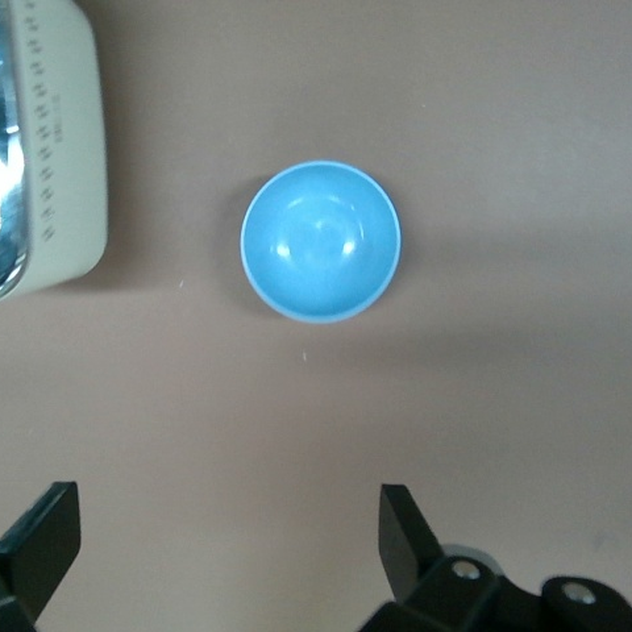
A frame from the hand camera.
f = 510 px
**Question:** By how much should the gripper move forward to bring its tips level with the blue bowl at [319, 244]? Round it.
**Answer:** 32cm.

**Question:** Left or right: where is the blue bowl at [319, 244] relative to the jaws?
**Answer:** Right.

